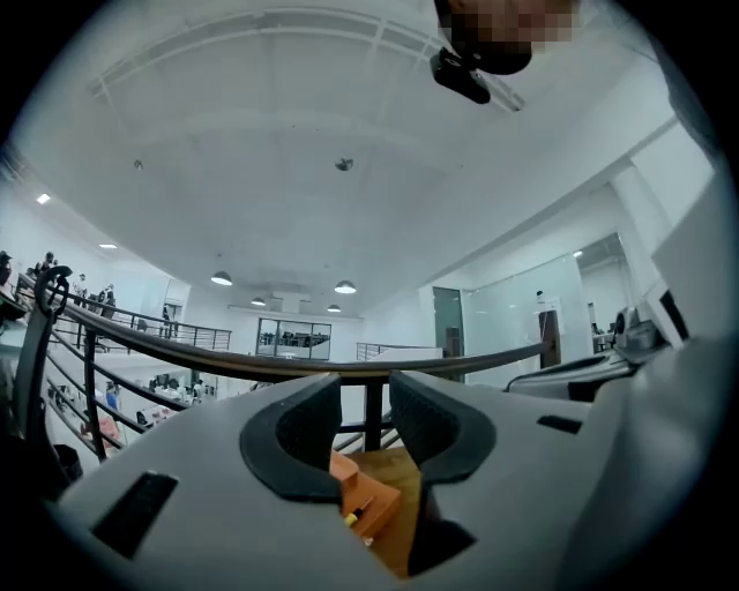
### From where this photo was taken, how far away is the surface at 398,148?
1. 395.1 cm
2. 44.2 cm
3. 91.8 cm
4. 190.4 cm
4

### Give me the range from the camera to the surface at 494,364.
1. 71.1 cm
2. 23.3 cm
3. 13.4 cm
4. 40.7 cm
1

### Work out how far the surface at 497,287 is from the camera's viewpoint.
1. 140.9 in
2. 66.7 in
1

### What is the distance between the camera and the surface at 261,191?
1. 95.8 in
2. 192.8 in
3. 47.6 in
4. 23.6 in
1

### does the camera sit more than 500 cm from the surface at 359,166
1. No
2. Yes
1

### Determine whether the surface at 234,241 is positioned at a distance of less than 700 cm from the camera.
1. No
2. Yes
2

